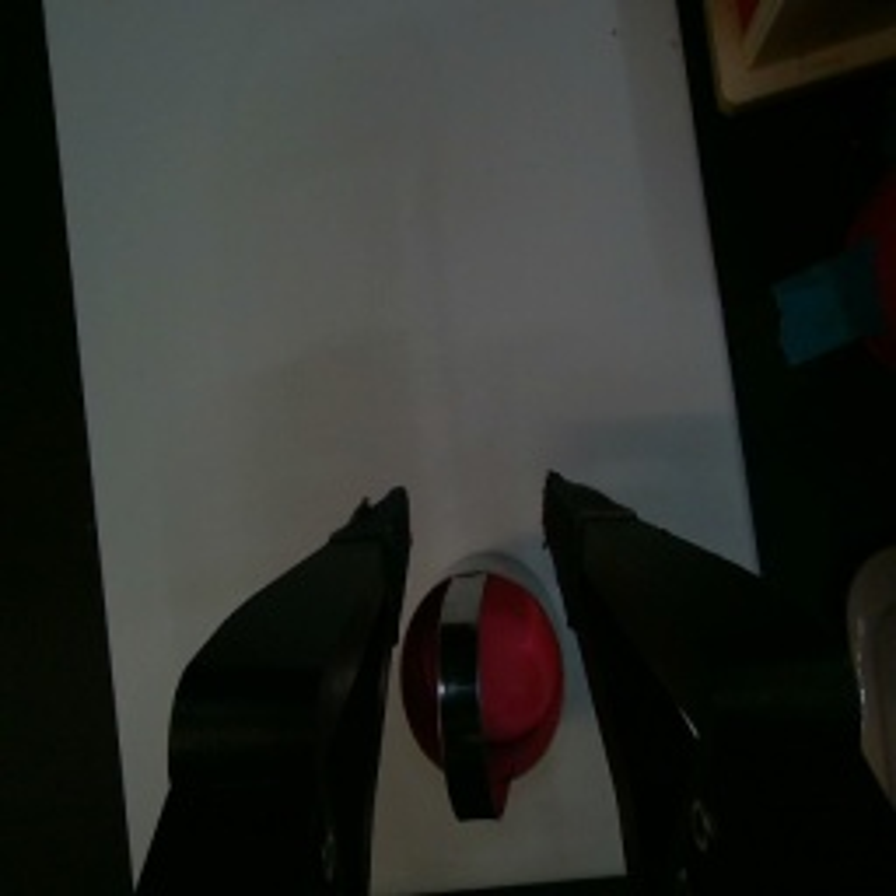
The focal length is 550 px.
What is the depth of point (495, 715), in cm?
19.1
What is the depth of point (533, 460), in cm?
20.0
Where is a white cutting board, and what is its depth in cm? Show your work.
Position in the image: (323, 257)
Opposite edges: (92, 434), (726, 369)
Size in pixels = √((726 − 92)² + (434 − 369)²) = 637 px
Physical size ≈ 25.5 cm
Distance = focal length × physical size ÷ size in pixels = 550 × 25.5 ÷ 637 = 22.0 cm
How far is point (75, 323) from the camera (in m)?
0.239
